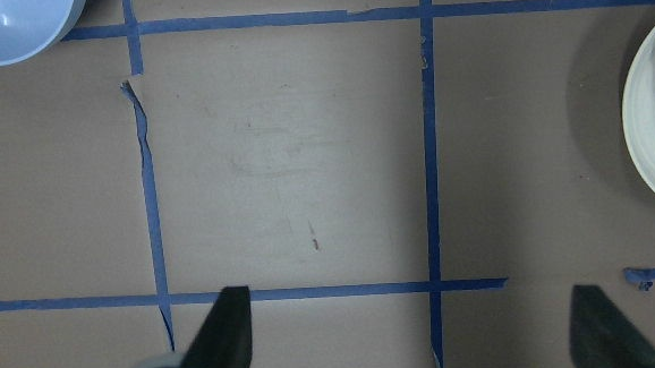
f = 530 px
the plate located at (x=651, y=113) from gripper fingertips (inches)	14.0
